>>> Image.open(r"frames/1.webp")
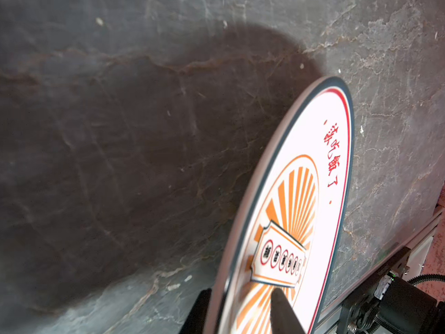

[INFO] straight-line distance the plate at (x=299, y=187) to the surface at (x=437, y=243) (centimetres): 61.0
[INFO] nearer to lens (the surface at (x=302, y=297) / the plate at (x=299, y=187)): plate at (x=299, y=187)
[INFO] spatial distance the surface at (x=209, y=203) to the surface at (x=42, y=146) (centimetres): 6.9
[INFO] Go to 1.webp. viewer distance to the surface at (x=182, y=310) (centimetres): 12.9
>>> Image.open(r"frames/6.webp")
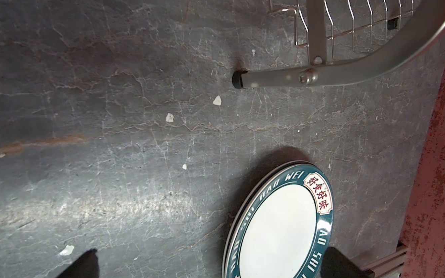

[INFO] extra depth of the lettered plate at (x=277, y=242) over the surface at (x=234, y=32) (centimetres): 8.6
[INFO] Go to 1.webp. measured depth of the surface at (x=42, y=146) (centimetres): 7.8
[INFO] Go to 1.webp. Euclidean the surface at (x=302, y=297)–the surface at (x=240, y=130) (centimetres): 14.1
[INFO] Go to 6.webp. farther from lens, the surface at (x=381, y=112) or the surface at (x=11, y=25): surface at (x=381, y=112)
